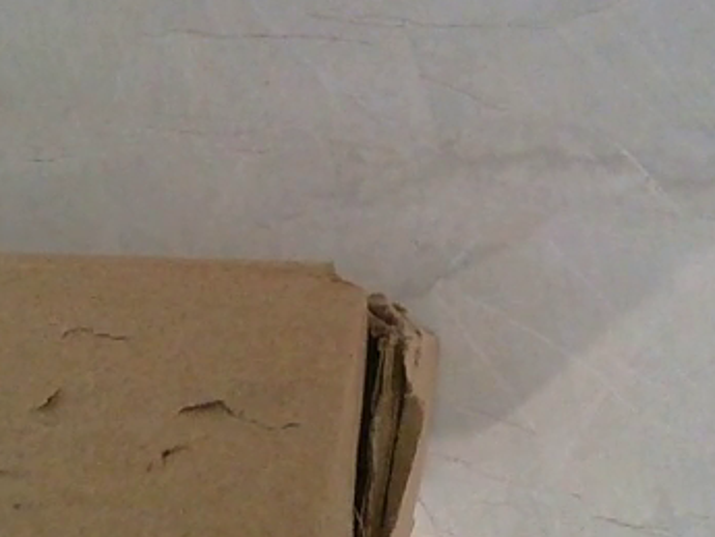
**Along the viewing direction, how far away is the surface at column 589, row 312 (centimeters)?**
25.0cm

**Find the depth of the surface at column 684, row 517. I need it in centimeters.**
24.8cm

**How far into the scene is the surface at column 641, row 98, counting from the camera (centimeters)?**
24.6cm

